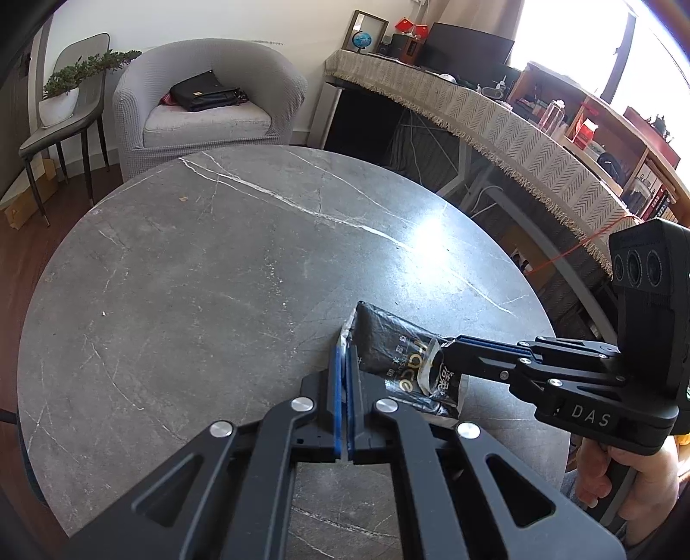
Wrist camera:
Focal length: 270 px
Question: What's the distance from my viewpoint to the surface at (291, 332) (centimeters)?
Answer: About 15 centimeters

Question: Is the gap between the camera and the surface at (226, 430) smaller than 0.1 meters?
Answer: Yes

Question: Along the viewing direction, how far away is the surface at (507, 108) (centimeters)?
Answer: About 60 centimeters

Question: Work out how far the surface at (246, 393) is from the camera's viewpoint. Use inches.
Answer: About 5 inches

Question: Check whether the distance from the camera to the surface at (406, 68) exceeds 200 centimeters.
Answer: No

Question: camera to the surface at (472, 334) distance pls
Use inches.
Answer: About 7 inches

